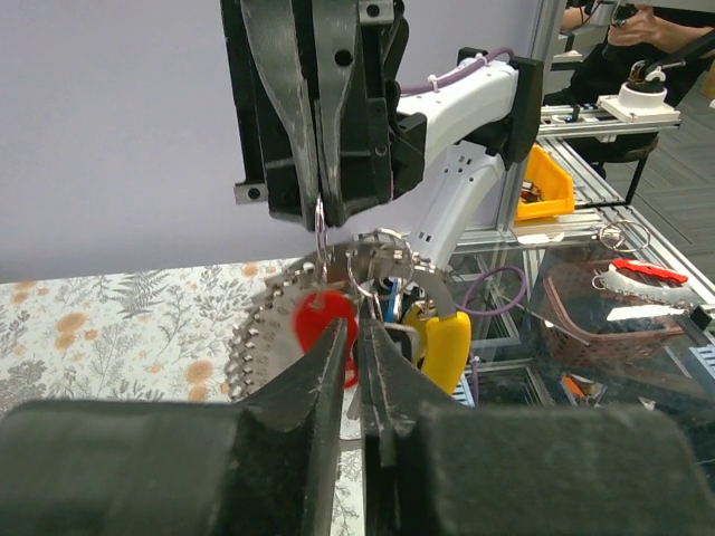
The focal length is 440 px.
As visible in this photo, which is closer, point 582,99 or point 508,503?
point 508,503

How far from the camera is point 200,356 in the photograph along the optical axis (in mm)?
648

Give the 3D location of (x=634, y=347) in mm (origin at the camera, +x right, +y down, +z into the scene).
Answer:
(404, 109, 634)

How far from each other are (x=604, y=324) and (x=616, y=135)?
814 mm

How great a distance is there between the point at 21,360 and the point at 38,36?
470 mm

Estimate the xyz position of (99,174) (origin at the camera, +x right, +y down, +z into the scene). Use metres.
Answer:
(-0.442, -0.168, 0.731)

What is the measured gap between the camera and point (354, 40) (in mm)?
177

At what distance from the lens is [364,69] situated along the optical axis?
0.211 meters

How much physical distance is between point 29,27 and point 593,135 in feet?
4.194

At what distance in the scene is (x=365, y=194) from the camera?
20.8cm

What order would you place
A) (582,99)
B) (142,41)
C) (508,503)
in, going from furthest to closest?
(582,99)
(142,41)
(508,503)

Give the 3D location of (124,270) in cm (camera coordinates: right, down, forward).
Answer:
(-47.0, -0.6, 86.0)

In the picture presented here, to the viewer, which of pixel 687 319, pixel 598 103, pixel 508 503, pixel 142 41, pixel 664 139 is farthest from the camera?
pixel 664 139

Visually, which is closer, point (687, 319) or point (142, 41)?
point (142, 41)

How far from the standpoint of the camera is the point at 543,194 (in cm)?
94.1

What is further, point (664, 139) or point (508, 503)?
point (664, 139)

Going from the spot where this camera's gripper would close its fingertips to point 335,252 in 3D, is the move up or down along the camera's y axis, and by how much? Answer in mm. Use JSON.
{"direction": "up", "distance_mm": 25}

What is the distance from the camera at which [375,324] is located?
0.437 feet

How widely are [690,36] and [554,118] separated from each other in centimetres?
34.0

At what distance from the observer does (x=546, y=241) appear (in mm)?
833

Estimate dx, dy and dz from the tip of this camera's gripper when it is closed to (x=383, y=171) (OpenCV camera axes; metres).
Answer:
(0.015, -0.068, 0.060)

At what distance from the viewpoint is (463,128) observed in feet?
1.384

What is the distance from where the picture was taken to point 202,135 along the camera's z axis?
2.314ft

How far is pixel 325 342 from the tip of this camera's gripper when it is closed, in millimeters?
33

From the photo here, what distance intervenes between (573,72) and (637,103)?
25.0 centimetres

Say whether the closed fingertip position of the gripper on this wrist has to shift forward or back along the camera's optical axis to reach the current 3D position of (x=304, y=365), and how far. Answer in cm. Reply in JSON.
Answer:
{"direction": "back", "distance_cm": 5.1}

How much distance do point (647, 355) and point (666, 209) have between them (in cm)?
230.1
